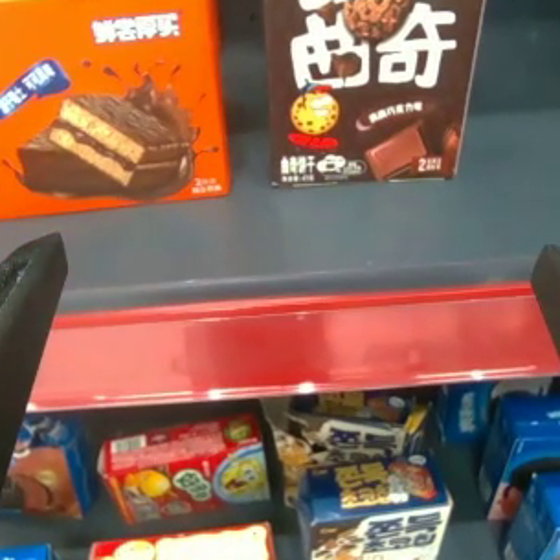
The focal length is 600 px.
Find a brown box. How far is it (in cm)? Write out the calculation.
Pixel: (371, 19)
Opposite edges: (268, 72), (470, 72)
Apparent size = 470 - 268 = 202 px
Physical size ~ 8.3 cm
Distance = focal length * physical size / apparent size = 600 * 8.3 / 202 = 24.7 cm
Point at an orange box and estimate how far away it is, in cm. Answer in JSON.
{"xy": [8, 94], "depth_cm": 23.9}
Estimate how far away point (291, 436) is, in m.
0.51
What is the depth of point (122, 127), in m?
0.25
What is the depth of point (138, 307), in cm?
23.7
